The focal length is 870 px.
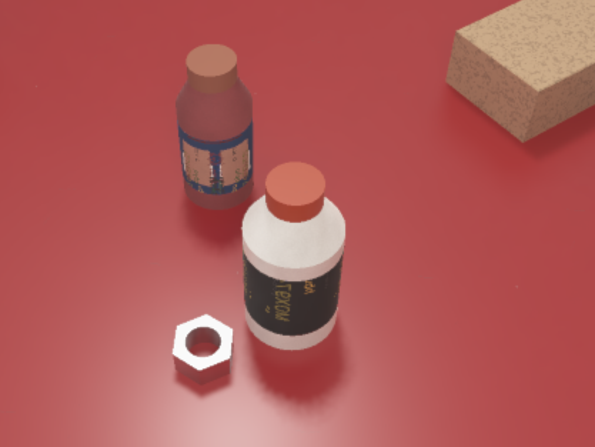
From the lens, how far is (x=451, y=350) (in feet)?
1.67

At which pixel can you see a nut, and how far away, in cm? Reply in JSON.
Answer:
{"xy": [199, 334], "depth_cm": 49.8}

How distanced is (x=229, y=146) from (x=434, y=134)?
16.7 cm

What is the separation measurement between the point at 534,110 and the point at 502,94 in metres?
0.03

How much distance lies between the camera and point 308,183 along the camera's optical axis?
437mm

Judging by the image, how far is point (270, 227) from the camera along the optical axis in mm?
443

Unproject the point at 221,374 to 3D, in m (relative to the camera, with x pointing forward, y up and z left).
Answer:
(0.489, -0.086, 0.043)

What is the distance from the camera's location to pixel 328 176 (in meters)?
0.60

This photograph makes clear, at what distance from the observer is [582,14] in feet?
2.10

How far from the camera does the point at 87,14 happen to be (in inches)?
27.93

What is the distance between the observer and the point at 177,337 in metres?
0.49

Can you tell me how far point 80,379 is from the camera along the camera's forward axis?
0.49 m

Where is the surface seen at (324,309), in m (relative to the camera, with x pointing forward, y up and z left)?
(0.485, -0.048, -0.015)
